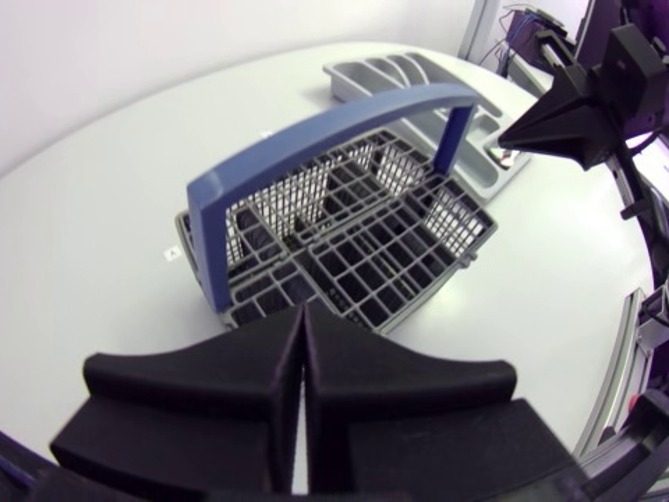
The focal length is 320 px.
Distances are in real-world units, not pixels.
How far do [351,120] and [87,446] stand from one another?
14.2cm

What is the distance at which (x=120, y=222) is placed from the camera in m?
0.327

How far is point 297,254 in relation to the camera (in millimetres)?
201

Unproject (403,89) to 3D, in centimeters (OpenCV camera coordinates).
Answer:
(4.0, -8.7, 15.5)

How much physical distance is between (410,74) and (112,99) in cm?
61.2

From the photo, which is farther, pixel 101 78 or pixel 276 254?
pixel 101 78

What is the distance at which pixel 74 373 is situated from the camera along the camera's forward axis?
0.222m

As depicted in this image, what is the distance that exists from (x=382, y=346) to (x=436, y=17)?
1.279 metres

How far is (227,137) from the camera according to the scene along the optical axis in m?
0.434

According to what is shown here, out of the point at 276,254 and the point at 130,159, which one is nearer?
the point at 276,254

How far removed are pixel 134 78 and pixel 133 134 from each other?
0.142 metres

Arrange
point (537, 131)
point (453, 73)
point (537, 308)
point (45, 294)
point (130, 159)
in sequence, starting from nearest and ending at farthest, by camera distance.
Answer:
point (537, 131) → point (45, 294) → point (537, 308) → point (130, 159) → point (453, 73)

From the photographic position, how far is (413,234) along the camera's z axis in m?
0.225

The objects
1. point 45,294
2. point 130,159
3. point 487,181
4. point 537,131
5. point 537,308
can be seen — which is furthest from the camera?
point 487,181

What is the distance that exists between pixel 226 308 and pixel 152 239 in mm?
215

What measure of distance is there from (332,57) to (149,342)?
2.239 ft

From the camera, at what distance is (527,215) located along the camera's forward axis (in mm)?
436

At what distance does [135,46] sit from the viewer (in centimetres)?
39.5

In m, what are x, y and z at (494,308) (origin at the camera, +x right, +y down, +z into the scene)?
(0.191, 0.071, 0.339)

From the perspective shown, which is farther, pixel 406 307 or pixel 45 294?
pixel 45 294

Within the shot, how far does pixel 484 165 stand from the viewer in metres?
0.443

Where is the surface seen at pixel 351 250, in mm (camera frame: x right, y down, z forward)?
(12, 0, 214)

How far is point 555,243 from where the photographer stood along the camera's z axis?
0.414 m
